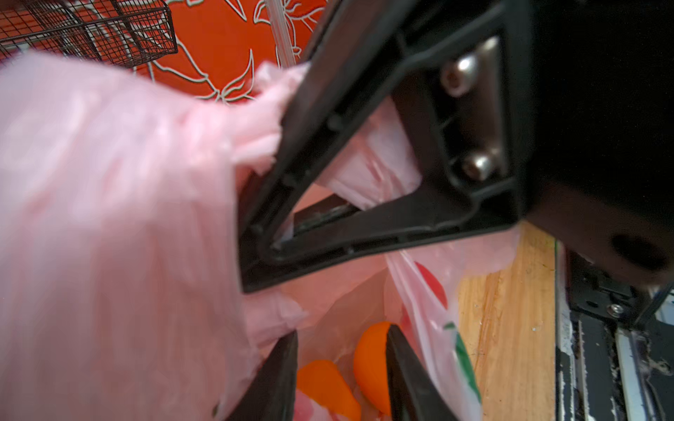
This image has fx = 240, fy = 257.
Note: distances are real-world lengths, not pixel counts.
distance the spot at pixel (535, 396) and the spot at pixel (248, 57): About 84.2 cm.
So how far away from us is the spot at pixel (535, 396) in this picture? About 22.7 cm.
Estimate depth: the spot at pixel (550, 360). About 24.5 cm.
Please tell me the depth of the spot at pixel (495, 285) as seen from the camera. About 30.6 cm.
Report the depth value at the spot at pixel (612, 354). About 24.1 cm.
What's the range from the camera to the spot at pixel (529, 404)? About 22.4 cm.
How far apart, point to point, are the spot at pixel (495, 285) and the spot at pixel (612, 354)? About 11.1 cm.
